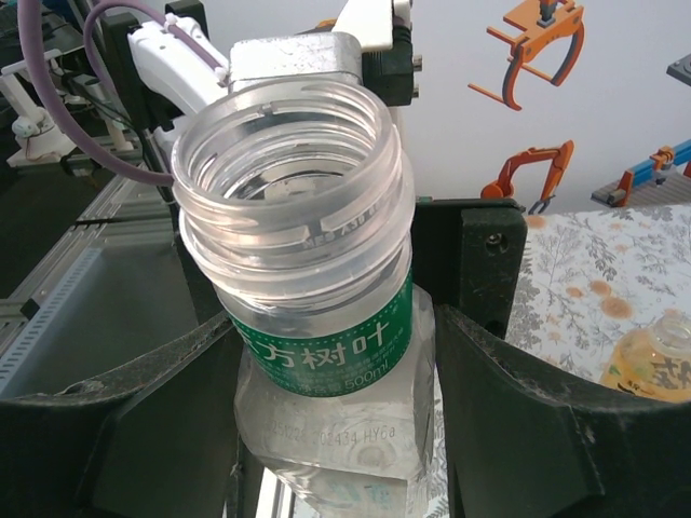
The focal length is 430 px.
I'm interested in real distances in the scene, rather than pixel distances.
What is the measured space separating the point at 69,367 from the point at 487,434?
2.388ft

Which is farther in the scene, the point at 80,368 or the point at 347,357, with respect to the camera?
the point at 80,368

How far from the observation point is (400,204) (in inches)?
3.75

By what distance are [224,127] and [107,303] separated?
2.494ft

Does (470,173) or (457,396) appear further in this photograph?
(470,173)

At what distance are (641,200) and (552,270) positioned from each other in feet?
1.076

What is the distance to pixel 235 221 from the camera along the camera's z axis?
82 millimetres

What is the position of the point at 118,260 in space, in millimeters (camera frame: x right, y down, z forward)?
(-455, 7, 838)

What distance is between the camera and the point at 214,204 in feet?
0.268

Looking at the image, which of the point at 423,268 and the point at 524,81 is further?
the point at 524,81

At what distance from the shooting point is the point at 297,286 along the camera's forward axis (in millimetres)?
89

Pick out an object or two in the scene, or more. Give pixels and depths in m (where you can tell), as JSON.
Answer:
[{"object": "amber bottle", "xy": [659, 360], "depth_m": 0.328}, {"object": "green band", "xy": [325, 345]}]

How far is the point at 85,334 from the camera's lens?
694 mm

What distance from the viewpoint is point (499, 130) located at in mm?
738

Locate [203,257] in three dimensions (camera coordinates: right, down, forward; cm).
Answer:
(-3.0, 0.0, 8.9)

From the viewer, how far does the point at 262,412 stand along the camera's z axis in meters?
0.119

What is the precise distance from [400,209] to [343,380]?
1.87 inches

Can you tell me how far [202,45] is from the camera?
36.3 centimetres
